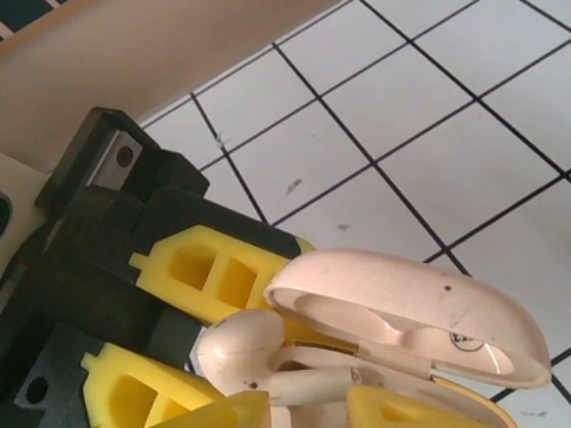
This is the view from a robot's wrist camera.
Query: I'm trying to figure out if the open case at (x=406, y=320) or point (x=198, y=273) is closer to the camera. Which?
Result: the open case at (x=406, y=320)
